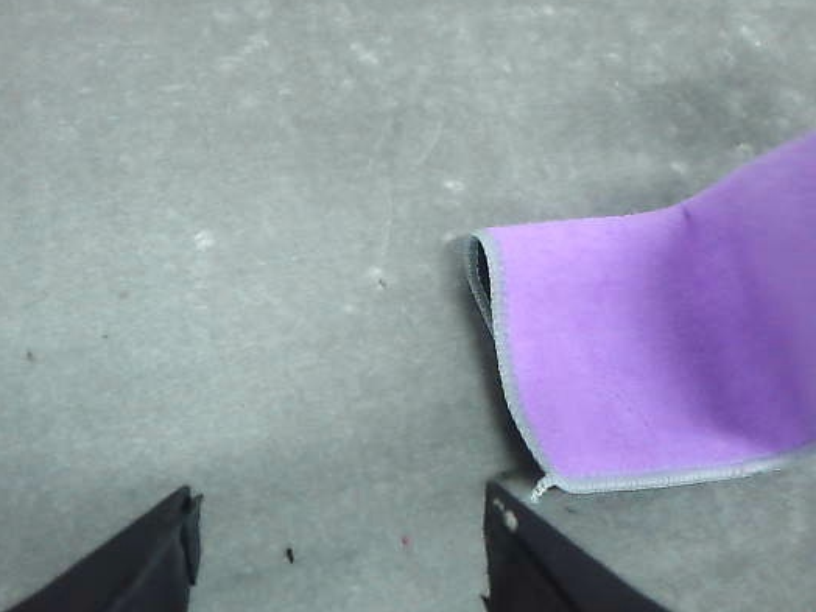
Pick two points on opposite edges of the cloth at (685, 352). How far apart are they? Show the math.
Actual size ≈ 12.5 cm
Endpoints: (645, 212), (721, 477)
Size in pixels = √((721 - 645)² + (477 - 212)²) = 276 px
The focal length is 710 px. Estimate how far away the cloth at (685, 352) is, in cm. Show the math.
Depth = focal length × actual size / size in pixels = 710 × 12.5 / 276 = 32.2 cm
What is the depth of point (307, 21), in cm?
38.3
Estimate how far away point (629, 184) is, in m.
0.369
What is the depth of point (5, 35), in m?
0.344
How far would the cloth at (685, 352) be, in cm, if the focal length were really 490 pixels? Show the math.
Depth = focal length × actual size / size in pixels = 490 × 12.5 / 276 = 22.2 cm
